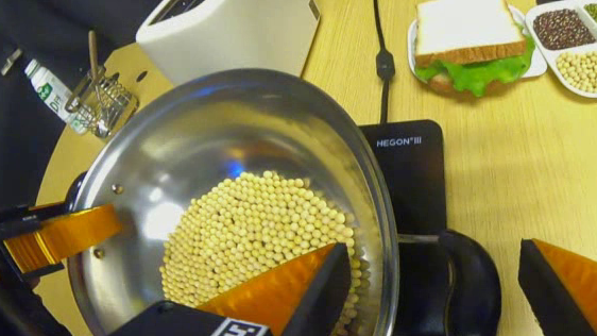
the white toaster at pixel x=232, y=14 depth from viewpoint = 27.9 cm
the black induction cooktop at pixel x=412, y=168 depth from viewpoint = 22.1 cm
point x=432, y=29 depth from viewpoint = 28.2 cm
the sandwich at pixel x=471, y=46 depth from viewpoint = 24.1 cm
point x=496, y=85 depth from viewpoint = 26.2 cm
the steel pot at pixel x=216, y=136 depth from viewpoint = 27.2 cm
